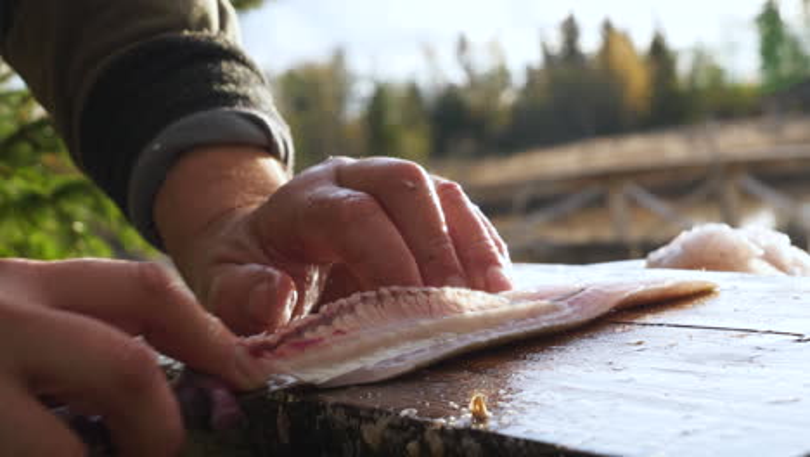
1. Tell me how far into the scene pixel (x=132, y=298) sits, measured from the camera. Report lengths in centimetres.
55.4cm
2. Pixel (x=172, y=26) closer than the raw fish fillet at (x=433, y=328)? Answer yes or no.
no
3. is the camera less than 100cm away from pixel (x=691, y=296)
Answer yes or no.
yes
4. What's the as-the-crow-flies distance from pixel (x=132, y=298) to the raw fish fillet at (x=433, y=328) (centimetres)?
15.2cm
